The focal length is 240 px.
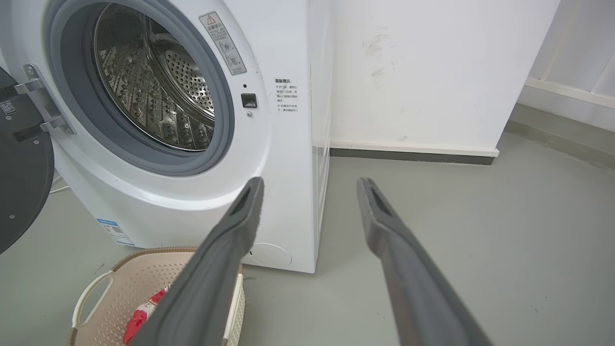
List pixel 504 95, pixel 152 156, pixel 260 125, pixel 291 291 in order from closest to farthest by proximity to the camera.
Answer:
pixel 260 125 < pixel 152 156 < pixel 291 291 < pixel 504 95

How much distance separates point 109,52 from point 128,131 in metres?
0.178

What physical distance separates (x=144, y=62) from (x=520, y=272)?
1218mm

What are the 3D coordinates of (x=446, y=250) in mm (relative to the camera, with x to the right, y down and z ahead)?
(411, 235, 683)

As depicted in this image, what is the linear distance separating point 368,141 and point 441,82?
1.126 ft

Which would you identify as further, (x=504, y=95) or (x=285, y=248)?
(x=504, y=95)

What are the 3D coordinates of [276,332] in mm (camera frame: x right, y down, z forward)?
(-66, 373, 535)

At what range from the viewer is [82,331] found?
416mm

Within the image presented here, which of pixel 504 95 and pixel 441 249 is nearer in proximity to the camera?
pixel 441 249

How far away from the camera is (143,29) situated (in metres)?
0.668

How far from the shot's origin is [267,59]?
309 mm

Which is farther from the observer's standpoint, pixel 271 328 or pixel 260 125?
pixel 271 328

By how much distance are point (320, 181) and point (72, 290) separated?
0.746 m

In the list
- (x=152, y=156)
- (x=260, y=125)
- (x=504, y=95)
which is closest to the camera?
(x=260, y=125)

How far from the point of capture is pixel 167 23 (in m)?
0.315

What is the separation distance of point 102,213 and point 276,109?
59.7cm

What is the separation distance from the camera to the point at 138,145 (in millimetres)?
519

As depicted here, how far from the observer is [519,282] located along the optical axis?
0.589 m

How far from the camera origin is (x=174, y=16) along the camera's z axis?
31.2 cm

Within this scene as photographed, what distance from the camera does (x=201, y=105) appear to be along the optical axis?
2.745 ft

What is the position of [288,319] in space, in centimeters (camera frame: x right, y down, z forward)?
(-4.1, 35.5, 55.6)

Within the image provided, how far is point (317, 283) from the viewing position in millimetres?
624

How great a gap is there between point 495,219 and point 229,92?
886mm
